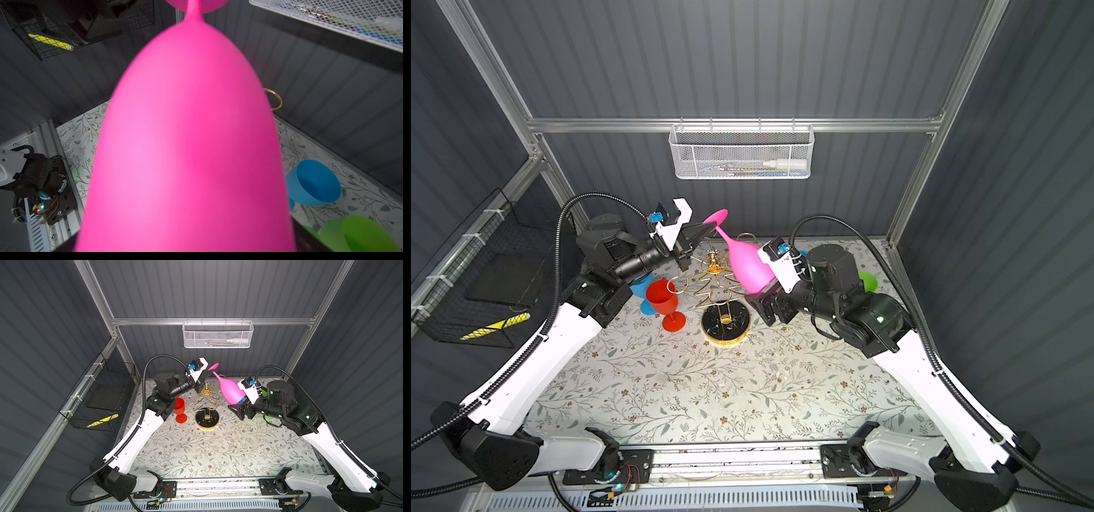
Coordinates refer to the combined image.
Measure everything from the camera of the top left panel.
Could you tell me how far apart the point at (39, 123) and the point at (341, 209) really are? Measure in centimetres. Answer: approximately 111.4 centimetres
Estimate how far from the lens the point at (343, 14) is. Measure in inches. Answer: approximately 11.2 inches
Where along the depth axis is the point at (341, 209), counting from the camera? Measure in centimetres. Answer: approximately 40.6 centimetres
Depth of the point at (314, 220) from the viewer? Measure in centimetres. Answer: approximately 39.2 centimetres
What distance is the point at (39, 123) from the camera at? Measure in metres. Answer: approximately 0.591 metres
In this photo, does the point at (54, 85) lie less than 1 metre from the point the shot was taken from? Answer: yes
